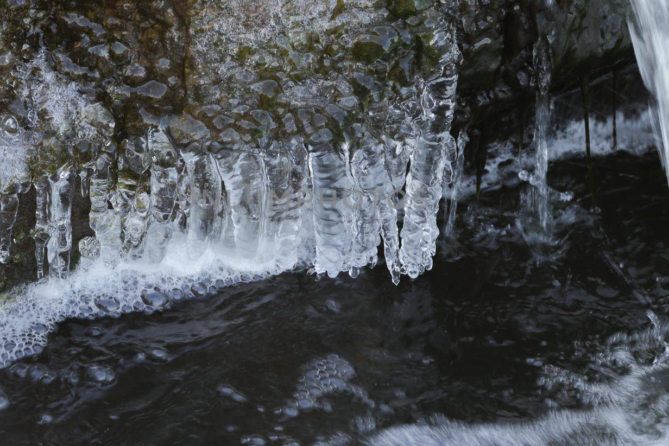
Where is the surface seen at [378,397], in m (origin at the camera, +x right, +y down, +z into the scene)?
(0.15, 0.59, 2.62)

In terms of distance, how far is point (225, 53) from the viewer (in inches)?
102

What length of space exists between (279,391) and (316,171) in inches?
30.6

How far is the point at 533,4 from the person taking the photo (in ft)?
9.08

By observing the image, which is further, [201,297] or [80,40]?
[201,297]

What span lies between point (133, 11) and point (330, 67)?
694 millimetres

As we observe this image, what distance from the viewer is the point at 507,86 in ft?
9.68

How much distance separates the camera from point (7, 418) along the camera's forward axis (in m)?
2.44

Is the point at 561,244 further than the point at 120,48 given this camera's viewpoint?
Yes

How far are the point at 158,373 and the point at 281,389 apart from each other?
0.44 meters

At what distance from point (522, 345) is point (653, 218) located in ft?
3.39

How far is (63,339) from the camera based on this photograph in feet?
8.99

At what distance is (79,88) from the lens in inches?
99.9

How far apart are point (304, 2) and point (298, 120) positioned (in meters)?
0.40

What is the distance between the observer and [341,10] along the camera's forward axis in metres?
2.61

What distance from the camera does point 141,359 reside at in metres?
2.70

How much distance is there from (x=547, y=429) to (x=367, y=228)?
92cm

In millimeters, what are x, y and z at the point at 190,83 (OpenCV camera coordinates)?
(-492, -479, 2587)

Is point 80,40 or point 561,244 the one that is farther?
point 561,244

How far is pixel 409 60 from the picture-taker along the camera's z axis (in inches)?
105

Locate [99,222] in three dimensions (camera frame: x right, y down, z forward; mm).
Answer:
(-841, -3, 2702)
